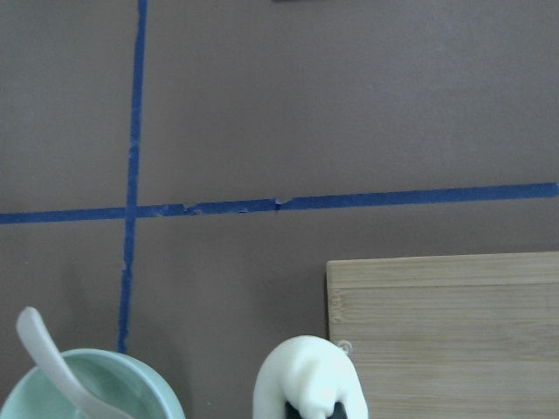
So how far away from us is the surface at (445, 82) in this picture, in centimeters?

The surface at (445, 82) sits about 31.0 cm away.

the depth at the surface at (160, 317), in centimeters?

It's about 32.1 cm away.

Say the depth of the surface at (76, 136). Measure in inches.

Looks like 14.7 in.

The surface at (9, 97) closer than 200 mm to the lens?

No.

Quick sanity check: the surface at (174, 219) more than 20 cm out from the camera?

Yes.

